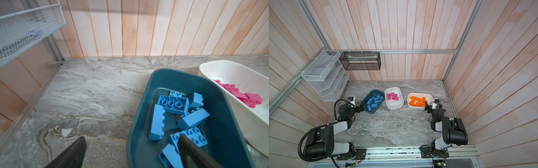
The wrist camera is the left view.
Straight-line range from the fingertips to the blue legos seen at (173, 104): 15.1 cm.
Straight-line range from the fingertips to the dark teal tub seen at (181, 78): 22.9 cm.
